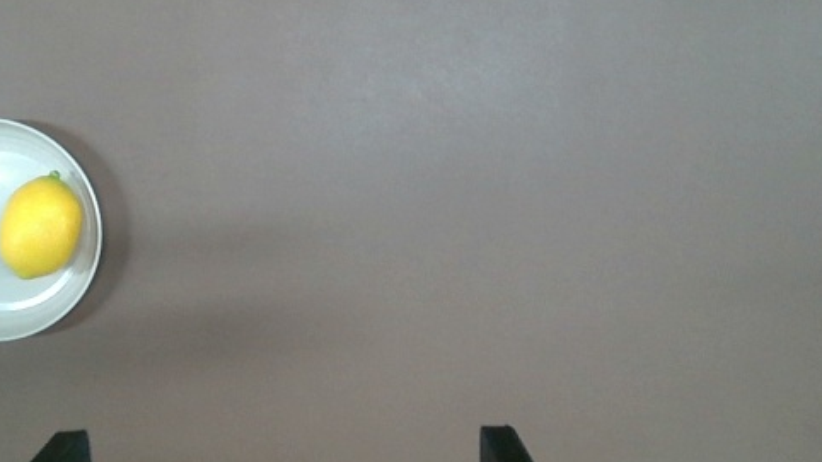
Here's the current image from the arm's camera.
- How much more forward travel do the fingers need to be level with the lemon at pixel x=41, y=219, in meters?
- Roughly 0.380 m ahead of the tips.
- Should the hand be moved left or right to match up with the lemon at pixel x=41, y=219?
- Left, as far as I can tell.
